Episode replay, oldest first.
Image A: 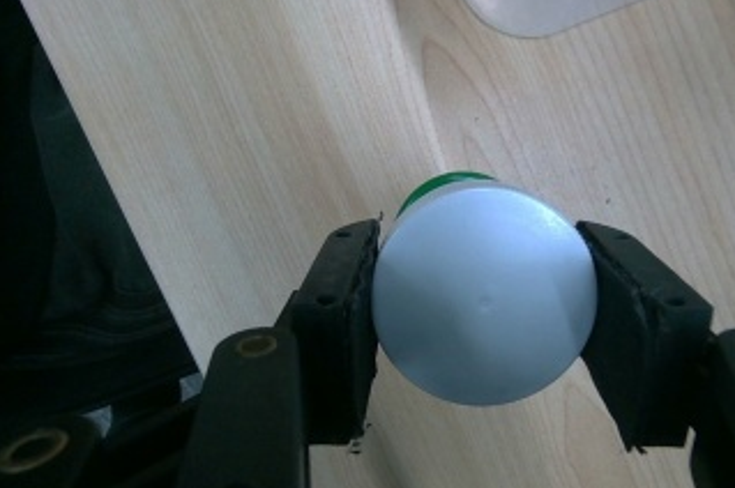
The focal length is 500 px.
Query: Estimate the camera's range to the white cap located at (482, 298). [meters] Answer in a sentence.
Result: The range from the camera to the white cap located at (482, 298) is 0.081 m.
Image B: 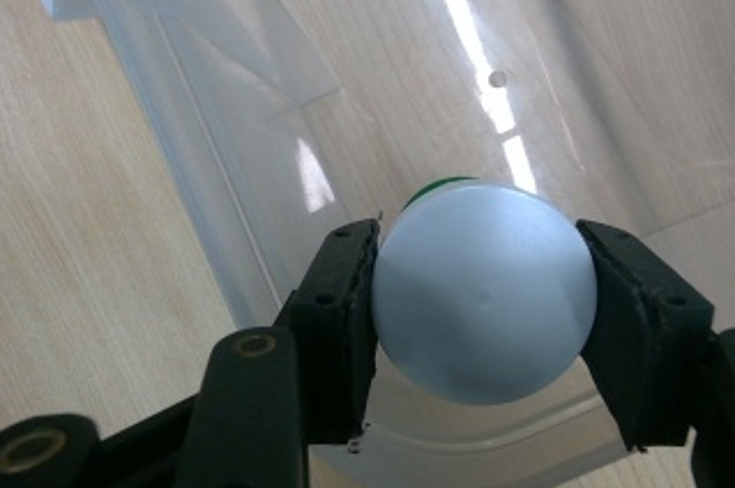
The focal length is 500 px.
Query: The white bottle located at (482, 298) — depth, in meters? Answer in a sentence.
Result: The image puts the white bottle located at (482, 298) at a depth of 0.079 m.
